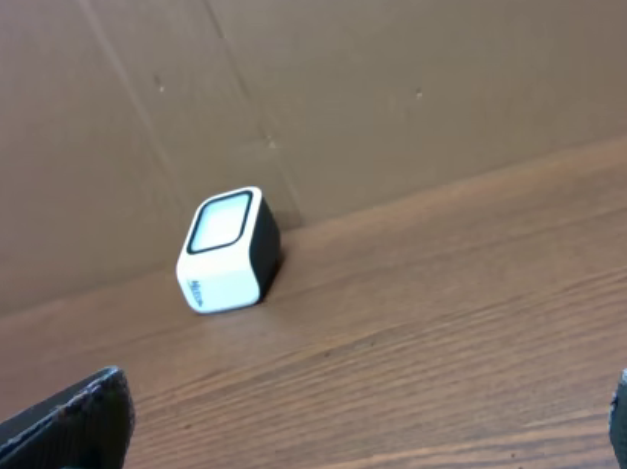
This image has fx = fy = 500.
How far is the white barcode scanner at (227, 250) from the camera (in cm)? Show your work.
Physical size ≈ 11.5 cm
Edges: (176, 264), (278, 238)
Apparent size = √((278 − 176)² + (264 − 238)²) = 105 px
Depth = focal length × physical size / apparent size = 500 × 11.5 / 105 = 54.8 cm
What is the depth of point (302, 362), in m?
0.41
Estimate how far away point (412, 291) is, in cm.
44.8
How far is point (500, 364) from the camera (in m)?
0.34
